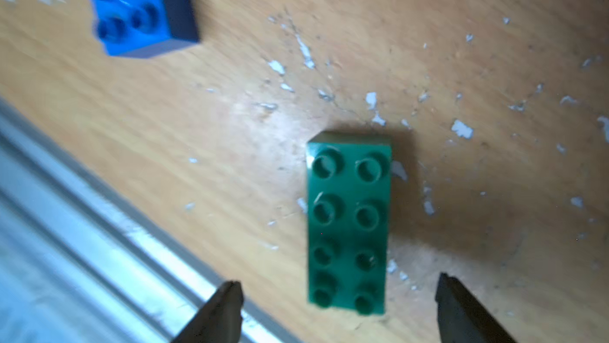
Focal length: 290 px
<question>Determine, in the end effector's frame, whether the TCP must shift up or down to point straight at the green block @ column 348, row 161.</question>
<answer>It's up in the gripper's frame.</answer>
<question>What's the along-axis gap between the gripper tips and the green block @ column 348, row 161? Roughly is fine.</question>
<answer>The green block @ column 348, row 161 is 3 cm ahead.</answer>
